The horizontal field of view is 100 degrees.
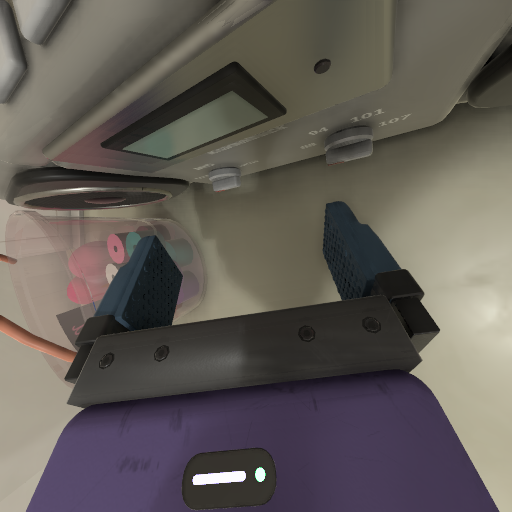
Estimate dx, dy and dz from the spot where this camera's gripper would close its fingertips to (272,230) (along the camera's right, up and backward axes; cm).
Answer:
(2.2, 1.6, -6.7)

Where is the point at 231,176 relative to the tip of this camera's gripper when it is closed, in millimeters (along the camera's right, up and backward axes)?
(-11, 49, -21)

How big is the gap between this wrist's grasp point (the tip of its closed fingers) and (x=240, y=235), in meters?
0.088

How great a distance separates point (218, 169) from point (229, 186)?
1.4cm

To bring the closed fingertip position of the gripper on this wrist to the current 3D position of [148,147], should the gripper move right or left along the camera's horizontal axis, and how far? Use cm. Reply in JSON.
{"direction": "left", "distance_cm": 3.5}

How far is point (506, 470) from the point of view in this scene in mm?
147

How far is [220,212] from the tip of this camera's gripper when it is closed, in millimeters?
105

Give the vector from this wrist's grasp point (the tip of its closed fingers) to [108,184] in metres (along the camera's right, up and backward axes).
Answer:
(-0.089, 0.039, -0.008)

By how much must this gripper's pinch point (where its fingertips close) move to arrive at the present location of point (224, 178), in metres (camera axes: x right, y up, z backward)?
(-0.016, 0.049, -0.024)

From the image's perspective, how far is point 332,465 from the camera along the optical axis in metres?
0.041

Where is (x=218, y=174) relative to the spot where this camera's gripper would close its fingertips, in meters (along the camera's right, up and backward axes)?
(-0.019, 0.049, -0.016)

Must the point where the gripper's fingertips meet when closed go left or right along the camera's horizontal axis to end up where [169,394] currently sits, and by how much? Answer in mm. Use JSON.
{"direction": "left", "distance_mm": 17}

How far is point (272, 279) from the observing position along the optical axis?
8.23 inches

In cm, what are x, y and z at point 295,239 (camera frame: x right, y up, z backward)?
(3.5, 1.5, -18.9)

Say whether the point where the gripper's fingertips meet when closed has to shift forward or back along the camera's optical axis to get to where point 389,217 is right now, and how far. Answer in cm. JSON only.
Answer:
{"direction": "forward", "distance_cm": 1.9}

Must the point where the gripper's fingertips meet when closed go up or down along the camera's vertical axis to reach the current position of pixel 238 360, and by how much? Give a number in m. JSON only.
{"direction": "down", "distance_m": 0.036}

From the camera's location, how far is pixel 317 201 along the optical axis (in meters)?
0.172

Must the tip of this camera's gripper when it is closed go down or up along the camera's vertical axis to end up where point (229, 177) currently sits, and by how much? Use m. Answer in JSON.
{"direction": "up", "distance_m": 0.049}

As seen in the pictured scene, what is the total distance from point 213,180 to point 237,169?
20mm
